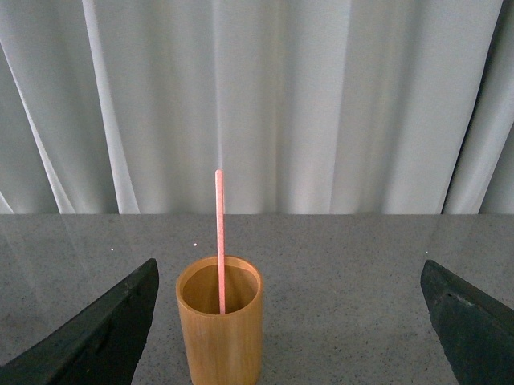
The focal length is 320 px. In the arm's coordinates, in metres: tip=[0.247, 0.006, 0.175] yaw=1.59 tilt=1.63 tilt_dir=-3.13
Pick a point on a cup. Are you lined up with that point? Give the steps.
Cup: at (223, 342)
Where the gripper would land, going straight down: below the picture
Error right in the picture ≈ -0.041 m
Error up in the picture ≈ 0.113 m
Picture right, in the arm's axes = (cos(yaw), sin(yaw)) = (cos(1.59), sin(1.59)) = (-0.019, 1.000)
Picture up, in the arm's axes = (-sin(yaw), cos(yaw)) = (-1.000, -0.019)
Move = error right × picture right + error up × picture up = -0.041 × (-0.019, 1.000) + 0.113 × (-1.000, -0.019) = (-0.112, -0.043) m
New position = tip + move = (0.247, 0.006) + (-0.112, -0.043) = (0.135, -0.037) m
Distance to move = √((-0.112)² + (-0.043)²) = 0.120 m
Lined up (within 0.02 m)? 0.120 ≥ 0.02, so no
